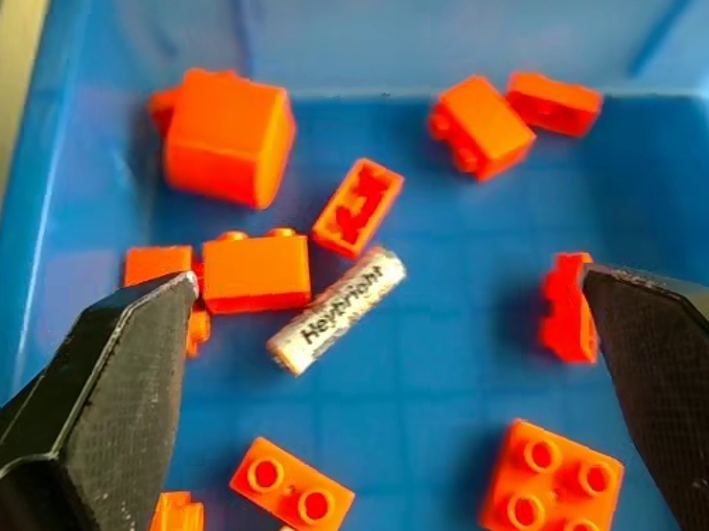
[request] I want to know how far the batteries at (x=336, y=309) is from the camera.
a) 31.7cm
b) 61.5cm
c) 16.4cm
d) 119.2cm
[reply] c)
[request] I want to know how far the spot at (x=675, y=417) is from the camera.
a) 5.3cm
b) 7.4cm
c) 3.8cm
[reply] b)
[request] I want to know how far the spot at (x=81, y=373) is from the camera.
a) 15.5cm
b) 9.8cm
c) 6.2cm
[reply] c)
